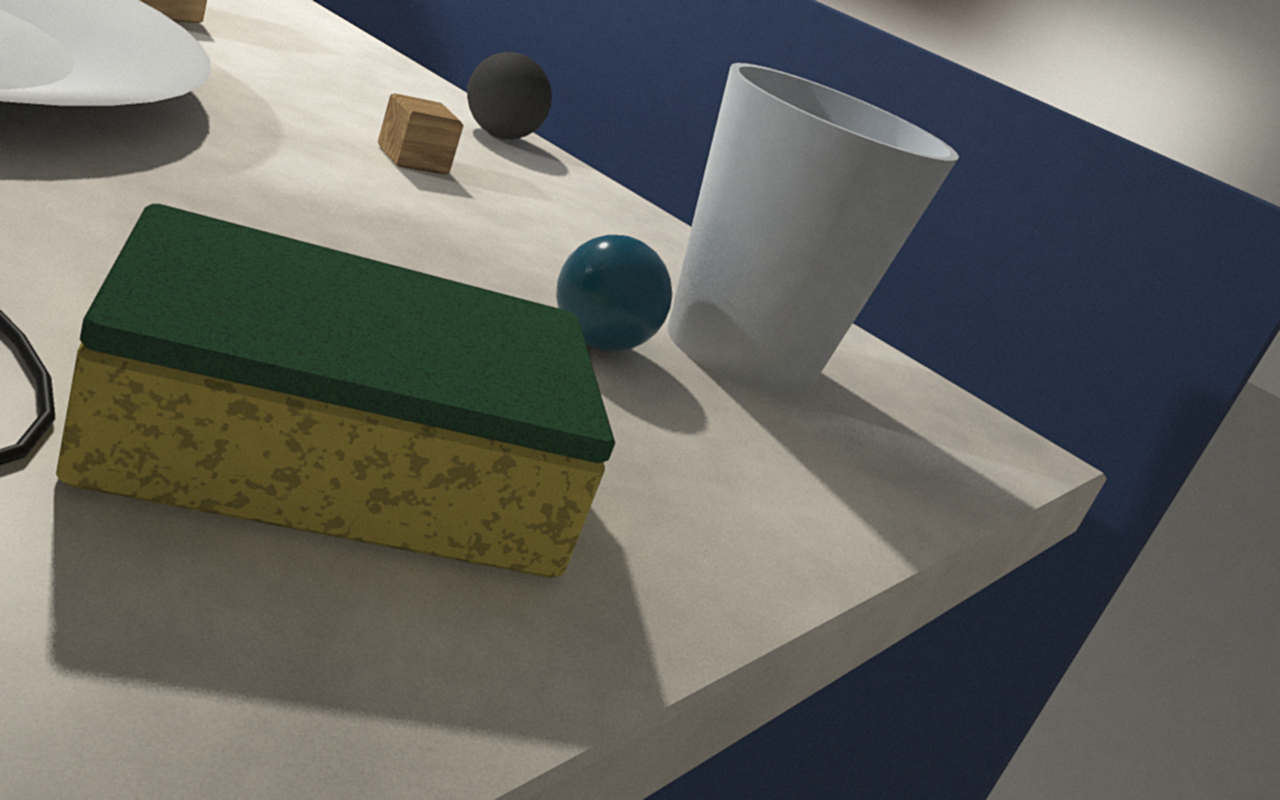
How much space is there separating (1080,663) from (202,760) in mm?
1974

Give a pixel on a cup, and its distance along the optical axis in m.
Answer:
(795, 225), 0.405 m

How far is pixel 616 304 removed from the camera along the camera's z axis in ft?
1.300

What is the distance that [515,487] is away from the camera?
27.1cm

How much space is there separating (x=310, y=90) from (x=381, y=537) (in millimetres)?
368

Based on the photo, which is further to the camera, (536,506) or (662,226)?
(662,226)

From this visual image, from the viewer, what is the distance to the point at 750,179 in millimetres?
408

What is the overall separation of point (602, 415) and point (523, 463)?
0.078ft

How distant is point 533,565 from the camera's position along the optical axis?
28.2 centimetres

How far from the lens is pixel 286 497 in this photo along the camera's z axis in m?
0.262

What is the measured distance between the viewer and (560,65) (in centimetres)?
78.1

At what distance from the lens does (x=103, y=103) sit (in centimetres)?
40.9

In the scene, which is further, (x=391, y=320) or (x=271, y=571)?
(x=391, y=320)

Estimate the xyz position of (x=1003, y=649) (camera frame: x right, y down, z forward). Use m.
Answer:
(0.193, 0.132, 0.644)

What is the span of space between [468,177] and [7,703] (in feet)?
1.233

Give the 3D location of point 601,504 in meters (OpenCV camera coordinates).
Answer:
(-0.010, 0.028, 0.326)

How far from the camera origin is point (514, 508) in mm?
273

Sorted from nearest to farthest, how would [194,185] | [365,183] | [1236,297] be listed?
1. [194,185]
2. [365,183]
3. [1236,297]
